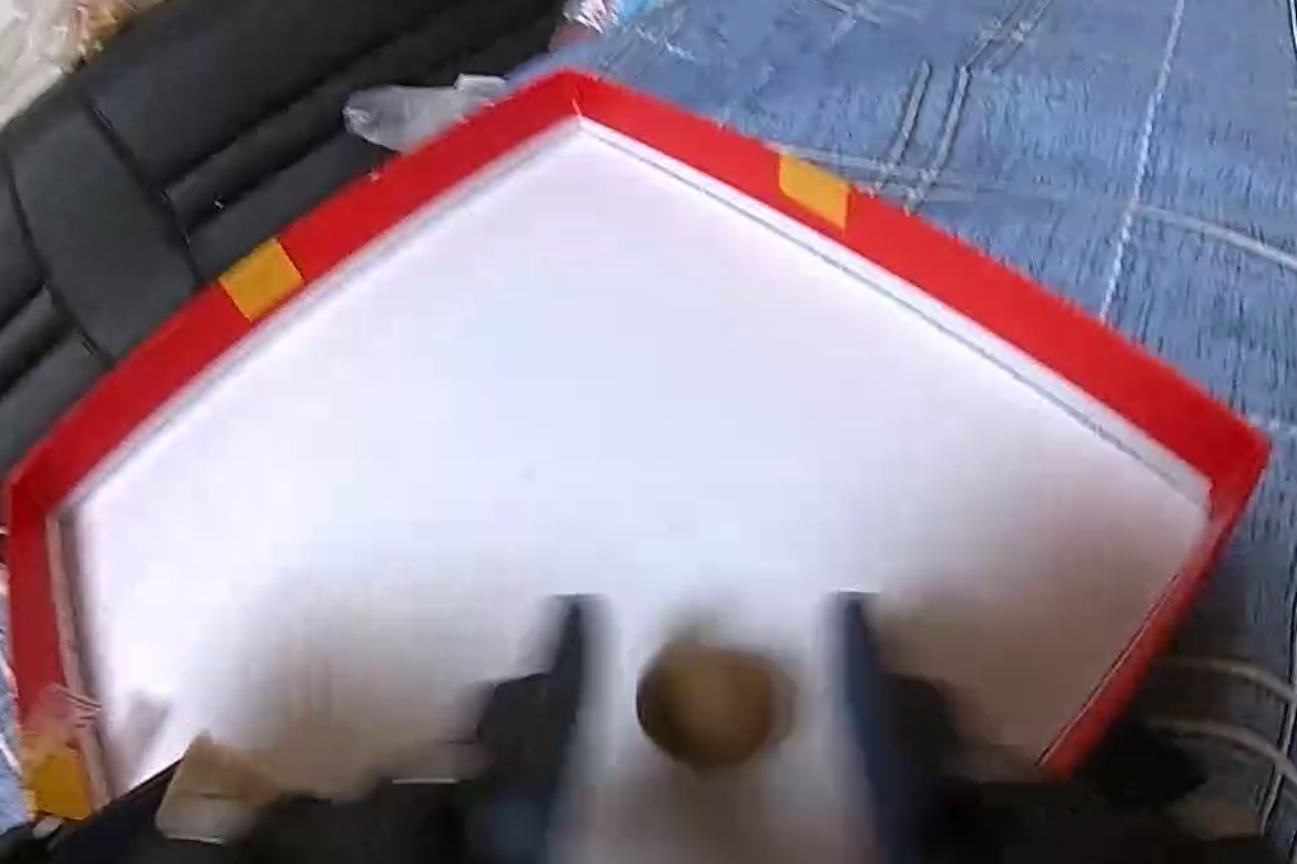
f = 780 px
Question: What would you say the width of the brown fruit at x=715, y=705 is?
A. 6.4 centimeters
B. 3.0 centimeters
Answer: B.

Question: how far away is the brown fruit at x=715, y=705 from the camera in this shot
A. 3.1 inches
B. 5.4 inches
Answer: B.

